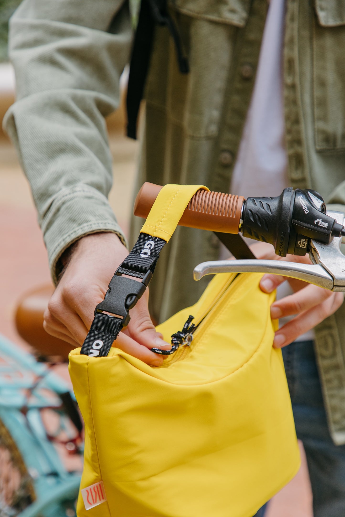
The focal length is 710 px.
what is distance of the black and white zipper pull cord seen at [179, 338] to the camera 66.6 cm
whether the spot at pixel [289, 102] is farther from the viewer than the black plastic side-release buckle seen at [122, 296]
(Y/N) Y
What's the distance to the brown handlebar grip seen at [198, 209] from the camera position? 60.8 cm
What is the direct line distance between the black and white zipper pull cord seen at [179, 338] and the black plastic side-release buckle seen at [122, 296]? 11.8 cm
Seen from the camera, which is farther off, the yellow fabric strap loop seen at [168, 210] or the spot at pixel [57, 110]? The spot at pixel [57, 110]
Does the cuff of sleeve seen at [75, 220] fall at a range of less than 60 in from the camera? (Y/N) Y
